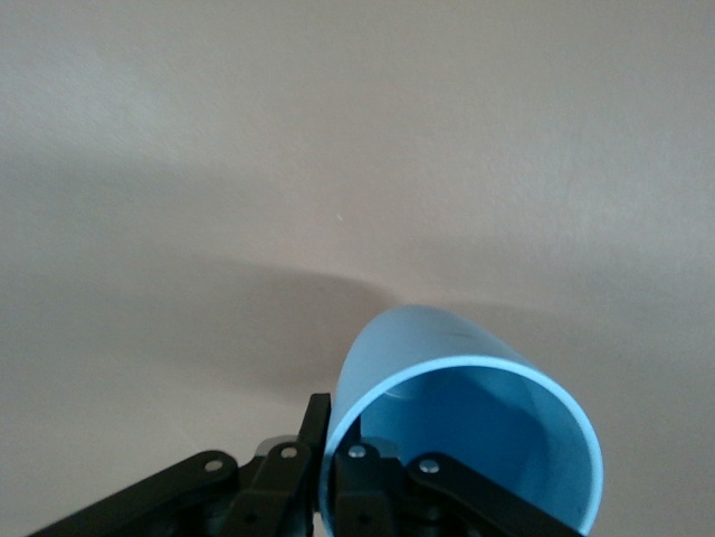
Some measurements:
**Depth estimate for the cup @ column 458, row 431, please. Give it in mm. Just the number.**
198

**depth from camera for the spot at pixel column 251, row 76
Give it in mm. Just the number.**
223

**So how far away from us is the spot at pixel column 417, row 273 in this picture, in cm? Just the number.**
24

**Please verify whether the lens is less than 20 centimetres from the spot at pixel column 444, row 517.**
yes

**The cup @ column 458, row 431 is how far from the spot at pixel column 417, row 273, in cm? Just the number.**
9

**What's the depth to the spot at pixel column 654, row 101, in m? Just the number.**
0.23

